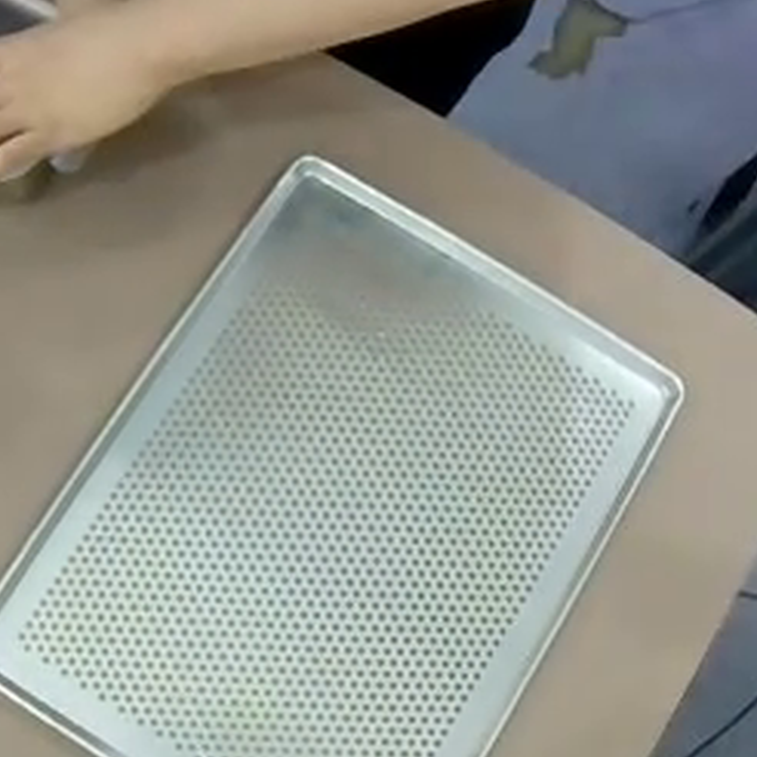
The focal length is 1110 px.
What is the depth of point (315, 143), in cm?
74.6
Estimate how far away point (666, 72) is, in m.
1.782
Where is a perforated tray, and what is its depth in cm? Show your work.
Position in the image: (327, 540)
Opposite edges: (123, 400), (540, 661)
Apparent size = sqrt((540 - 123)^2 + (661 - 400)^2) = 492 px
Physical size ≈ 31.1 cm
Distance from the camera = focal length * physical size / apparent size = 1110 * 31.1 / 492 = 70.2 cm
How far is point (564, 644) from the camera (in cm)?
68.3
